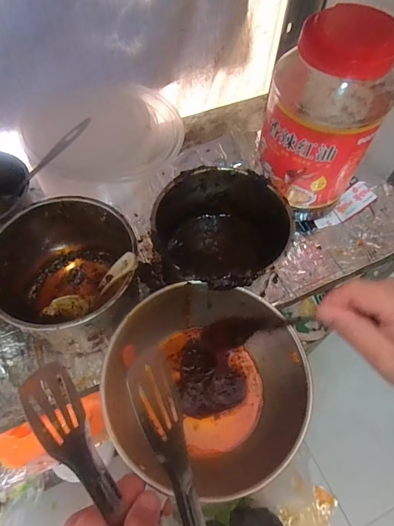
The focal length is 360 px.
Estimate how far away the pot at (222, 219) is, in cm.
44.1
